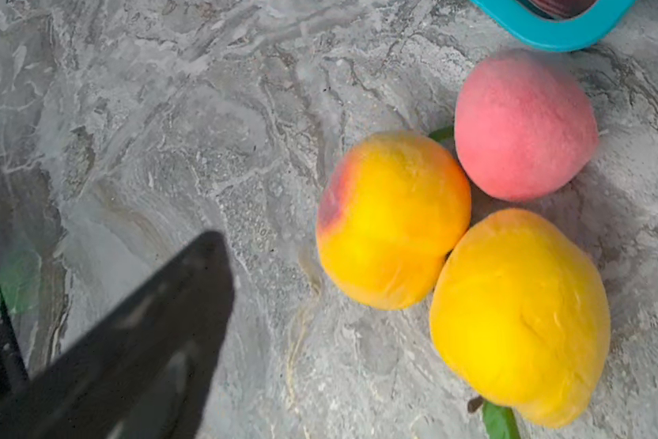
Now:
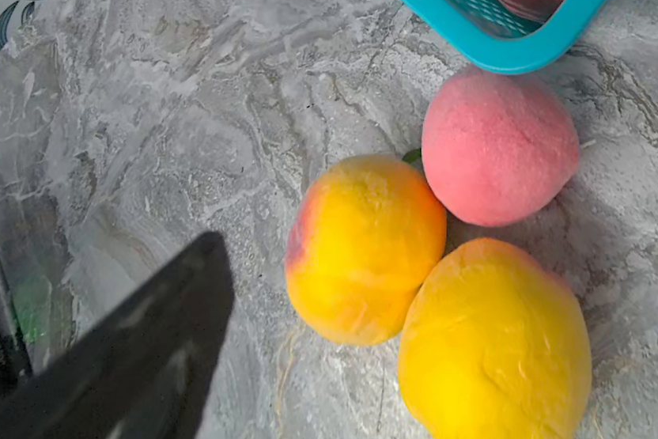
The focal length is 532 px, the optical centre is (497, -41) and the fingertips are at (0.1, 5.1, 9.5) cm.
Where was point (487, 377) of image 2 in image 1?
[526, 324]
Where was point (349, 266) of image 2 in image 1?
[387, 228]
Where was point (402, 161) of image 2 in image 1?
[430, 139]
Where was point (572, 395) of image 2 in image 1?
[597, 348]
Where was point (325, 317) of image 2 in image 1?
[357, 278]
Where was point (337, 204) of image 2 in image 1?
[376, 169]
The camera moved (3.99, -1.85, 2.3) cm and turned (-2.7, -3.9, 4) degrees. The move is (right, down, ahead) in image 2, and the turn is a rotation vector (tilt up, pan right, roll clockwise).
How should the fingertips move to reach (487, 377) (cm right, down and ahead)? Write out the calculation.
In image 1: (526, 324)
Lens distortion: small
With the camera's turn undone = (526, 324) rotated by (2.7, 3.9, -4) degrees = (585, 287)
Disparity in x = 585 - 487 = 98 px
Pixels from centre = 585 - 497 = 88 px
Depth = (focal length * move right - pixels from centre * move ahead) / disparity = (532 * 3.99 - 88 * 2.3) / 98 = (2122.68 - 202.4) / 98 = 1920.28 / 98 = 19.6 cm
Right of the camera: about -0.4 cm
Down from the camera: about 14.4 cm
From the fingertips = (right, down, depth) - fingertips = (-0.4, 14.4, 19.6) - (0.1, 5.1, 9.5) = (-0.5, 9.3, 10.1) cm
Would the fingertips close on that exact spot? no
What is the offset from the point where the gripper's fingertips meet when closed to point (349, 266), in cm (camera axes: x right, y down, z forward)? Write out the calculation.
In image 1: (387, 228)
Lens distortion: small
With the camera's turn undone = (387, 228) rotated by (2.7, 3.9, -4) degrees = (444, 200)
Disparity in x = 444 - 349 = 95 px
Pixels from centre = 444 - 497 = -53 px
Depth = (focal length * move right - pixels from centre * move ahead) / disparity = (532 * 3.99 - (-53) * 2.3) / 95 = (2122.68 - (-121.9)) / 95 = 2244.58 / 95 = 23.6 cm
Right of the camera: about -6.6 cm
Down from the camera: about 12.7 cm
From the fingertips = (right, down, depth) - fingertips = (-6.6, 12.7, 23.6) - (0.1, 5.1, 9.5) = (-6.7, 7.6, 14.1) cm
Would the fingertips close on that exact spot? no
